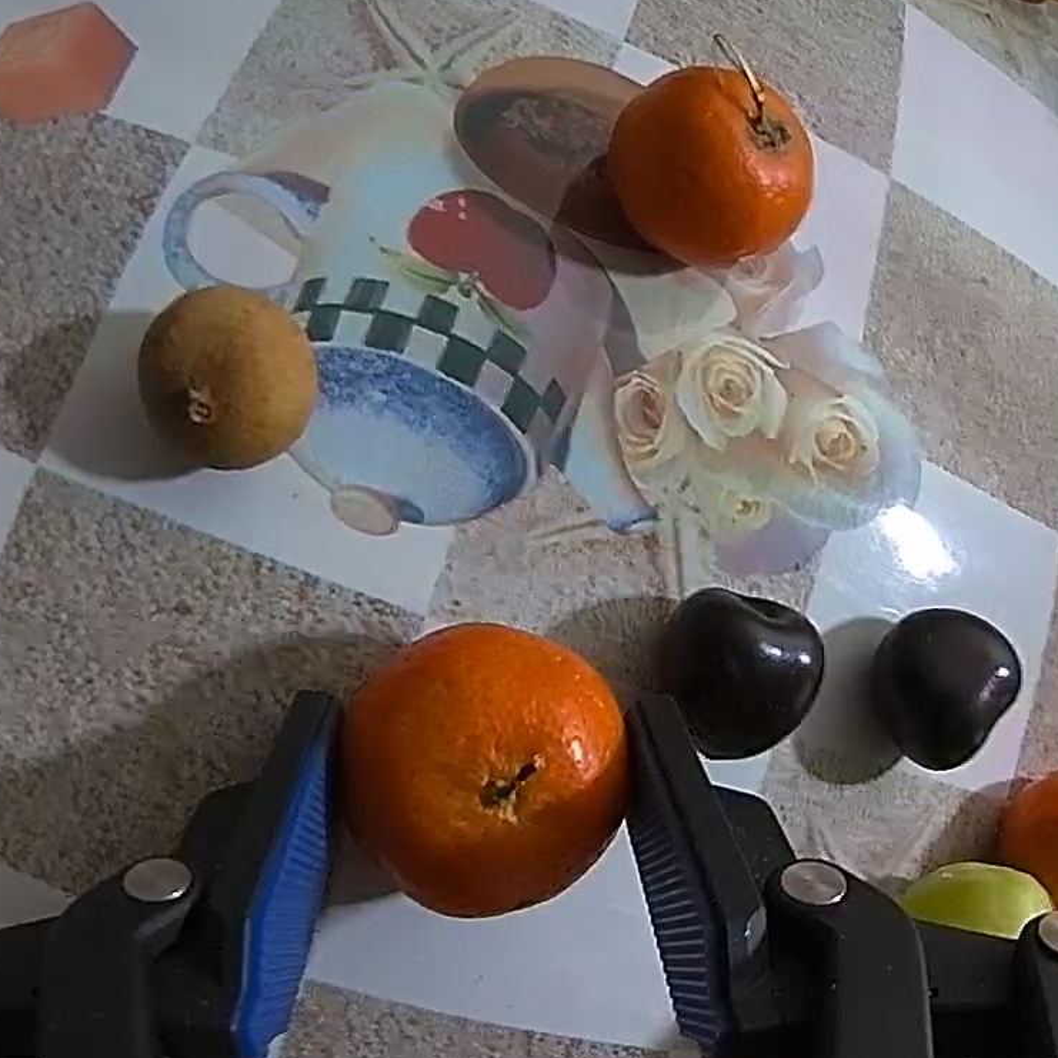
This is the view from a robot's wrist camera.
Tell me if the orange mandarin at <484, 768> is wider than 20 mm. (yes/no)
Yes
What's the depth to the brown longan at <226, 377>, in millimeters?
About 114 mm.
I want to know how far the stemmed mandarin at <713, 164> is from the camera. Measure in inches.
5.2 in from the camera.
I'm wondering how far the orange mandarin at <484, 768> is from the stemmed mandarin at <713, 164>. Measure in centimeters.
I get 9.8 cm.
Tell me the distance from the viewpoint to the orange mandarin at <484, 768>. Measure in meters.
That's 0.100 m.
